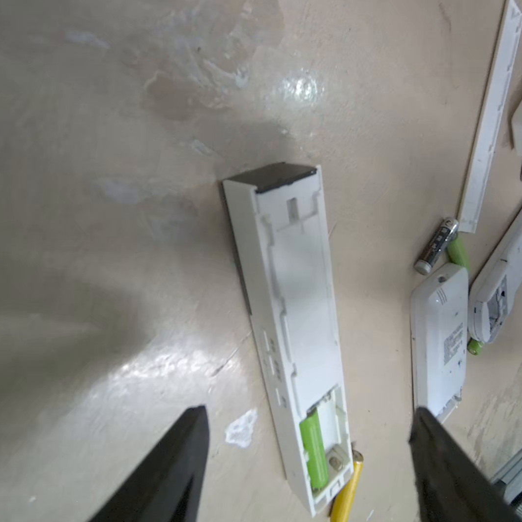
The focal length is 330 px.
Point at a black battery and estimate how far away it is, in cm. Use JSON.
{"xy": [435, 246], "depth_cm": 21.2}
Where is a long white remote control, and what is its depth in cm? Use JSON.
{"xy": [293, 310], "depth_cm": 11.7}
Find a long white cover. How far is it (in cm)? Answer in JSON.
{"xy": [492, 116], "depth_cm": 23.8}
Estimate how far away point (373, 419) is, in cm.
21.8
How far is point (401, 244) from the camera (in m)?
0.20
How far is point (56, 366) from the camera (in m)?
0.09
